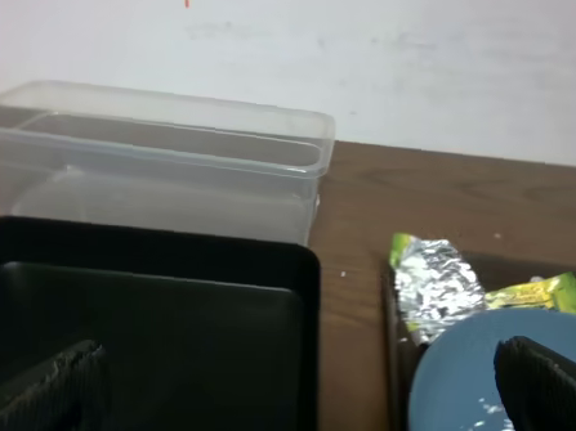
distance from camera to the spot at x=159, y=122?
[A] 45.9 cm
[B] 129.3 cm
[C] 77.0 cm
Answer: A
How far back from the lens is the spot at x=1, y=119?
[A] 20.5 cm
[B] 39.3 cm
Answer: B
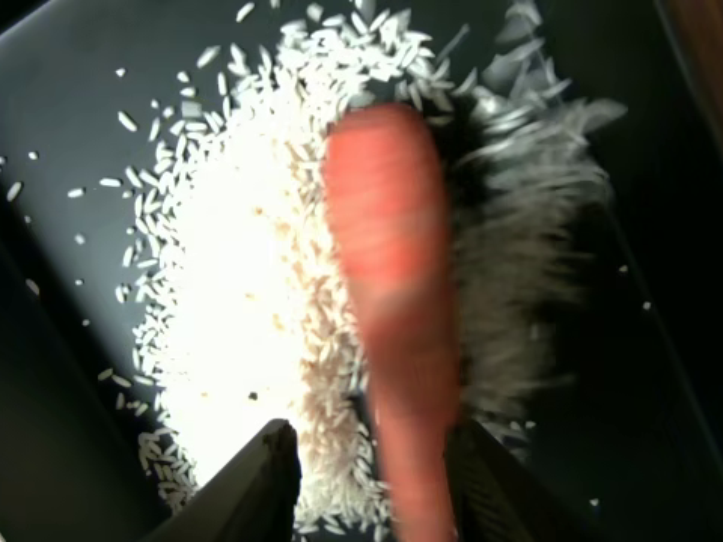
distance from camera to the spot at x=79, y=297?
[A] 15.5 cm
[B] 32.3 cm
Answer: A
How far back from the lens is the spot at x=273, y=164?
[A] 65.3 cm
[B] 30.0 cm
[C] 13.8 cm
[D] 142.1 cm
Answer: C
